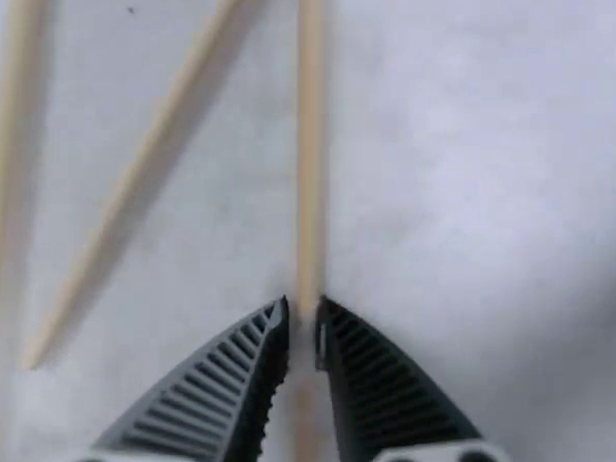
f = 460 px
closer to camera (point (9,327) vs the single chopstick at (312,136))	the single chopstick at (312,136)
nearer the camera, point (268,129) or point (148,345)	point (268,129)
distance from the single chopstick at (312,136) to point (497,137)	46 millimetres
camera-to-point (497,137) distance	116 millimetres
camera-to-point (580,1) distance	104 millimetres
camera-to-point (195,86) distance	117 millimetres
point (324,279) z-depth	133 millimetres
